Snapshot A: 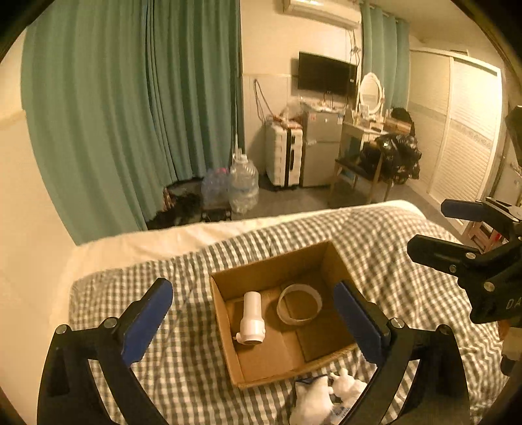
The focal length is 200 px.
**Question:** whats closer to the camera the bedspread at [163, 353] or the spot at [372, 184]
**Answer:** The bedspread at [163, 353] is nearer the lens.

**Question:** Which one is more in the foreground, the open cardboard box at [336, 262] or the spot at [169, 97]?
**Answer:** Pretty sure it's the open cardboard box at [336, 262].

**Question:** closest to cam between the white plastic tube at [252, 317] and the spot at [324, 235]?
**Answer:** The closer one is the white plastic tube at [252, 317].

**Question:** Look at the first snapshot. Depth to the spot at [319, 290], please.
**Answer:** Estimated at 0.377 meters.

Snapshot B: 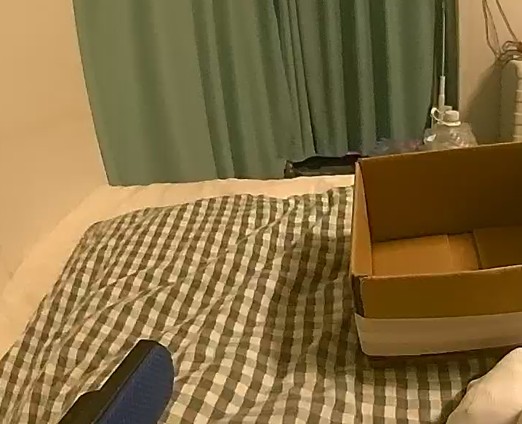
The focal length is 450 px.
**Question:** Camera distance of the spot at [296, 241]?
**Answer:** 0.515 meters.

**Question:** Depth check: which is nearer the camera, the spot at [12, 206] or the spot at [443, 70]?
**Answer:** Going with the spot at [12, 206].

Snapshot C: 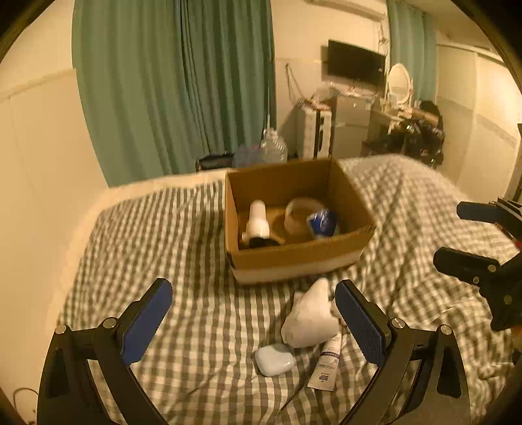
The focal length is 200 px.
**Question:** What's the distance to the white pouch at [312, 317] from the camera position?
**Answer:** The camera is 0.237 meters from the white pouch at [312, 317].

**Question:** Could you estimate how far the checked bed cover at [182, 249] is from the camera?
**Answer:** Approximately 0.364 meters.

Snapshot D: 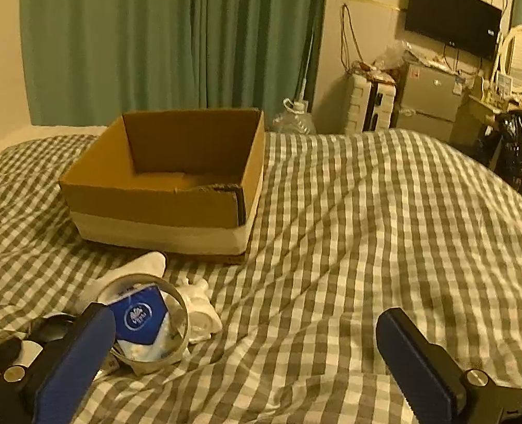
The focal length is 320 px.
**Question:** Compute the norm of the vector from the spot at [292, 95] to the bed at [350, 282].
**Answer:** Roughly 1.927 meters in a straight line.

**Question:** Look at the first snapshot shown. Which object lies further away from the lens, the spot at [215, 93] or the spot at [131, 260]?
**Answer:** The spot at [215, 93] is farther.

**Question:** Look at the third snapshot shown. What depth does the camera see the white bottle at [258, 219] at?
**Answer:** The white bottle at [258, 219] sits about 0.369 meters away.

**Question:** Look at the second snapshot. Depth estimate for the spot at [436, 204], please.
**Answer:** I'd estimate 0.459 meters.

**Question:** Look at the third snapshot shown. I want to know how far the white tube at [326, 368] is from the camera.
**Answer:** I'd say 0.198 meters.

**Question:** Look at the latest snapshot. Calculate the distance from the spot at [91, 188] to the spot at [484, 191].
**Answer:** Around 0.469 meters, point to point.

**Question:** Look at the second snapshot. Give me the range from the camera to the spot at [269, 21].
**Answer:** About 1.849 meters from the camera.

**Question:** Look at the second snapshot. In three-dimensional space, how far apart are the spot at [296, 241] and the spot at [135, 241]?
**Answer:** Straight line: 0.214 meters.

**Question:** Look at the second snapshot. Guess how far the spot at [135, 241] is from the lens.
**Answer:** Around 0.570 meters.

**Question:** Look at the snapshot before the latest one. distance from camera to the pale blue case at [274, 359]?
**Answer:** Roughly 0.226 meters from the viewpoint.

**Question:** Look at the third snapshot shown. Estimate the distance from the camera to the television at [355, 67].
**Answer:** That's 1.430 meters.

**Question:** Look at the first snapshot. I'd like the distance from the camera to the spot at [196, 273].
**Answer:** It's 0.410 meters away.

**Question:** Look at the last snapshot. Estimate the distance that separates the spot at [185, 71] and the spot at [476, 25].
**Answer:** Straight line: 2.102 meters.

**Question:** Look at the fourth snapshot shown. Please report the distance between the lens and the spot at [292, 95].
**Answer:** 2.023 meters, roughly.

